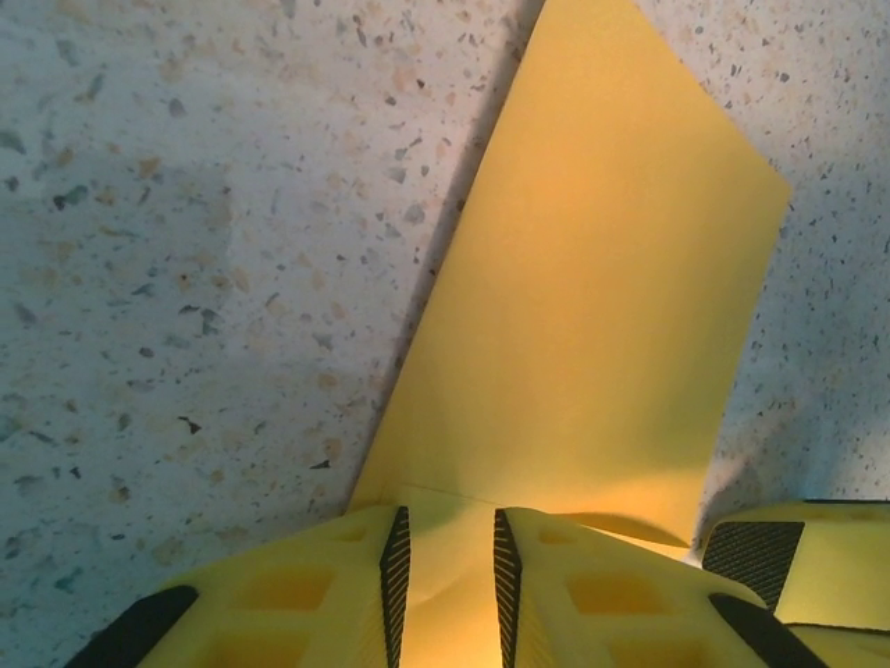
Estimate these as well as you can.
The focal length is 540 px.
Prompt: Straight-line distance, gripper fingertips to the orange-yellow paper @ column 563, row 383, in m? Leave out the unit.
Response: 0.039

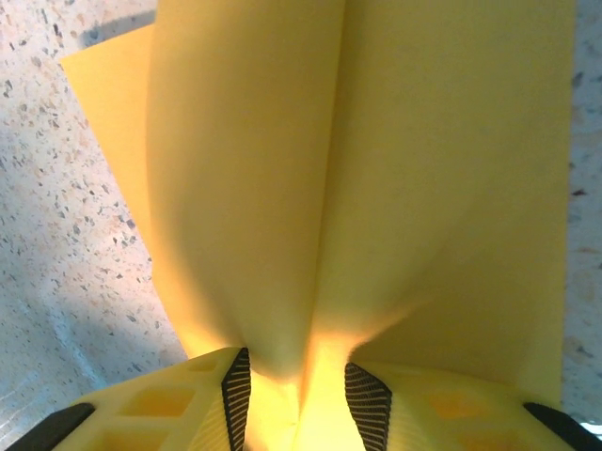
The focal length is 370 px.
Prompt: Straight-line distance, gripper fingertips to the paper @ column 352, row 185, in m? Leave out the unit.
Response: 0.050

